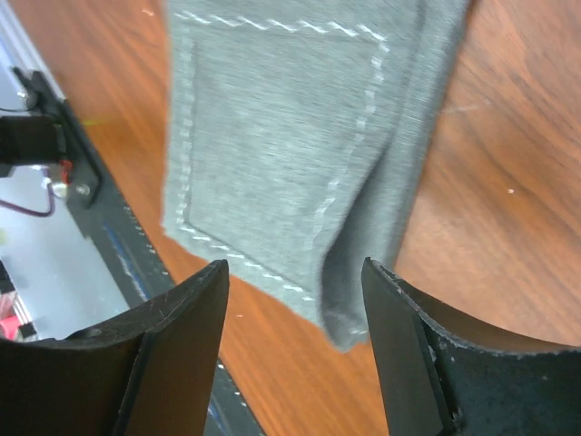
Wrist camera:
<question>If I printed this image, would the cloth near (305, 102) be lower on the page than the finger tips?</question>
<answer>No.</answer>
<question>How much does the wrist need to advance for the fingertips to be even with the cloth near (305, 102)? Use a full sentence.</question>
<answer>Along the tool axis, the cloth sits beyond the tool tip by 154 millimeters.</answer>
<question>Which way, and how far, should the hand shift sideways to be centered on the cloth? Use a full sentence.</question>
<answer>To be in line with the cloth, the fingertips should slide 7 millimeters to the right.</answer>
